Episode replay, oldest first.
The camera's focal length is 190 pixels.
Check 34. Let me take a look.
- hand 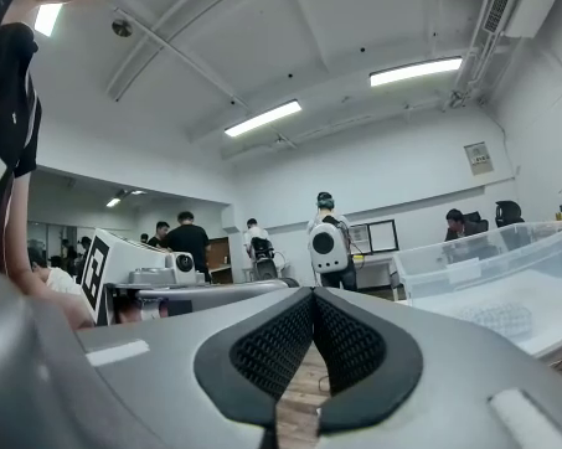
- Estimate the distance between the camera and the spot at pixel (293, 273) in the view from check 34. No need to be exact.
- about 3.9 meters
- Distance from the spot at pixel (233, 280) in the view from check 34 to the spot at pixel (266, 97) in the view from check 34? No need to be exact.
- about 3.8 meters
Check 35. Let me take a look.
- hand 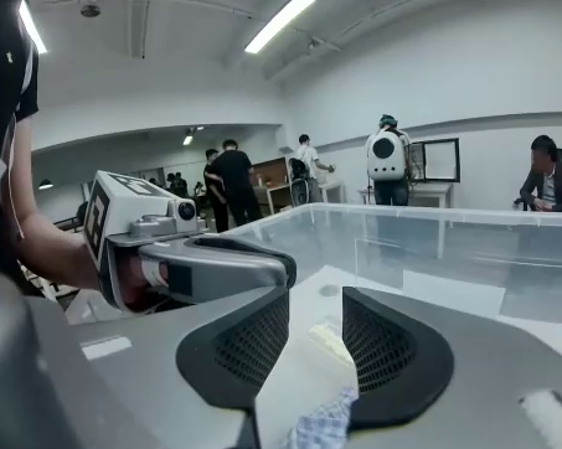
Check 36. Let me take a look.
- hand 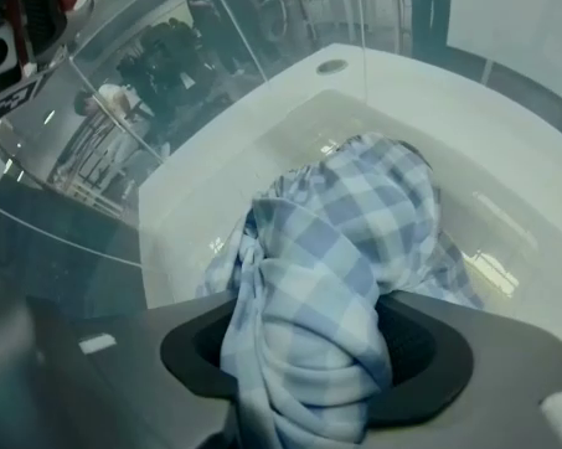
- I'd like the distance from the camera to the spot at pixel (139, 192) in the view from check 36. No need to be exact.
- about 0.4 meters
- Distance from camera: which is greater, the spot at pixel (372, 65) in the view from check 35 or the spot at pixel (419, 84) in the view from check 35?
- the spot at pixel (372, 65) in the view from check 35
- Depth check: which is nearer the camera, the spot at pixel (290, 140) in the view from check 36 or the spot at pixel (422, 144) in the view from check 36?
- the spot at pixel (422, 144) in the view from check 36
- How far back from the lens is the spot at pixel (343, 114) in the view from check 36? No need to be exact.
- about 0.2 meters
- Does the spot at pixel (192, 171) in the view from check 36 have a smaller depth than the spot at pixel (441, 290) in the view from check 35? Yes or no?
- no
